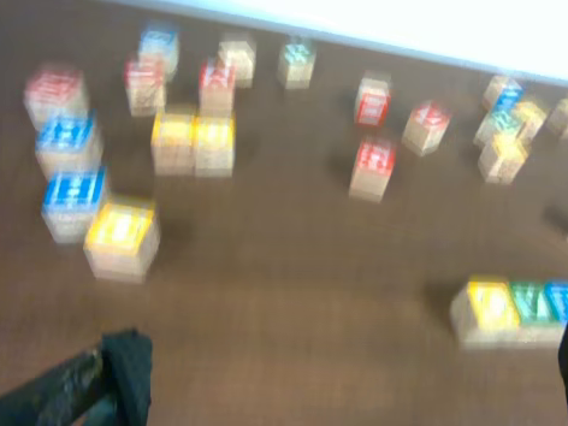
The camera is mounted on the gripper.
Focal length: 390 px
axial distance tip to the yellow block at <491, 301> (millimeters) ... 135
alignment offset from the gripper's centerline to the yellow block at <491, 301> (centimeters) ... 9.9 to the right, 9.6 down
